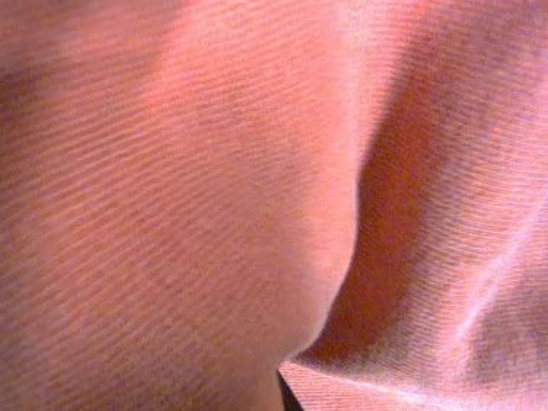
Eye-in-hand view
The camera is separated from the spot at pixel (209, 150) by 80 millimeters.
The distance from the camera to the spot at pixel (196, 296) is 72 millimeters.
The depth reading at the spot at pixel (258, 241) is 86 millimeters.
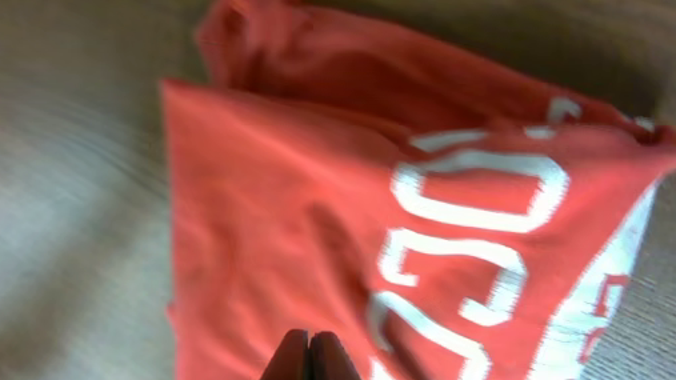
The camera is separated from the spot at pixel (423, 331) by 178 millimeters.
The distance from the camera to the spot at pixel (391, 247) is 178 millimeters.
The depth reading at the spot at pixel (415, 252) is 174 millimeters.
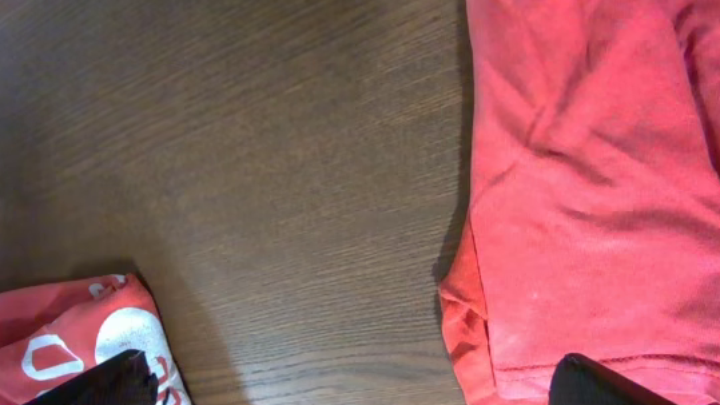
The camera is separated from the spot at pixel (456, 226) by 215 millimeters.
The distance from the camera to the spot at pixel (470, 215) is 202 millimeters.
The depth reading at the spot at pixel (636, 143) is 178 millimeters.
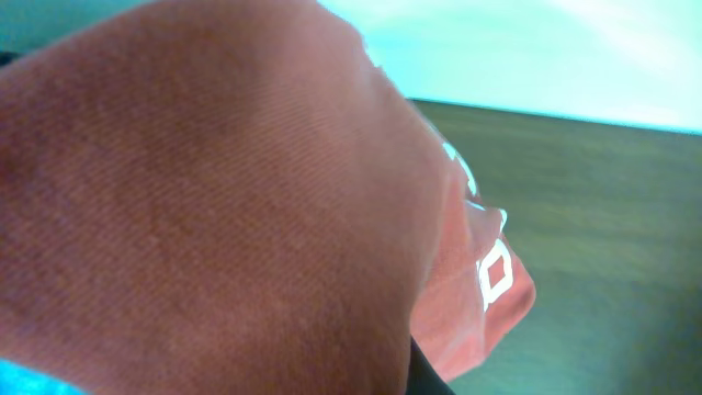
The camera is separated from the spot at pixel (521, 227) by 327 millimeters.
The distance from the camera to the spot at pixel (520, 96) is 324 millimeters.
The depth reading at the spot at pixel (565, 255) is 322 millimeters.
